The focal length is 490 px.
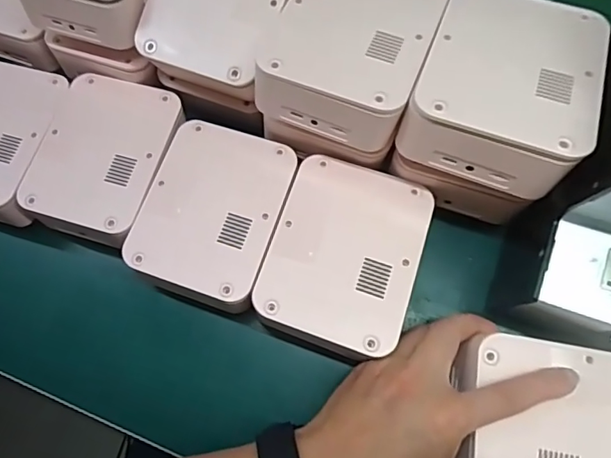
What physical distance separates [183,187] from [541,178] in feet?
0.762

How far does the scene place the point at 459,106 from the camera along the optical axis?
0.294 m

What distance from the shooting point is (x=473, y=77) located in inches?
12.09

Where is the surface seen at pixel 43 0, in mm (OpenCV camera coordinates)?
(-191, -167, 332)

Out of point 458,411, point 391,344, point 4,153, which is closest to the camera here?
point 458,411

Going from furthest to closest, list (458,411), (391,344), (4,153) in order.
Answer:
(4,153), (391,344), (458,411)

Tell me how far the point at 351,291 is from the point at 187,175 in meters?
0.148

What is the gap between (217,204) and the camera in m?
0.355

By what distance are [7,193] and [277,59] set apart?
0.744 feet

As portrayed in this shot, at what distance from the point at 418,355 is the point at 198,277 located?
5.89 inches

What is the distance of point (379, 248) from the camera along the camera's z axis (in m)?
0.347

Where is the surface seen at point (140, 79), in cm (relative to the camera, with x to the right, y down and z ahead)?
(-13.7, -12.3, 38.8)

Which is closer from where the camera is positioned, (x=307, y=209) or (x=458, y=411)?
(x=458, y=411)

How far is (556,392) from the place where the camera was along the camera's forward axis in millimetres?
315

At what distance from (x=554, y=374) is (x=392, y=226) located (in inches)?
5.06

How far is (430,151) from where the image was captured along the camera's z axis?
317mm

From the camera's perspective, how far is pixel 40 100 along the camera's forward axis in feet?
1.226

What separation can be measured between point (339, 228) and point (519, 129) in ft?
0.405

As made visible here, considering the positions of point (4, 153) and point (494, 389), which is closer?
point (494, 389)

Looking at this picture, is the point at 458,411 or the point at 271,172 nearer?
the point at 458,411

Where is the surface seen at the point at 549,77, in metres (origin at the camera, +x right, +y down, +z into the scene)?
(0.140, -0.089, 0.311)

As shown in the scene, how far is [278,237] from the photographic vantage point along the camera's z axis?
346 millimetres

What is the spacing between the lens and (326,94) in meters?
0.306
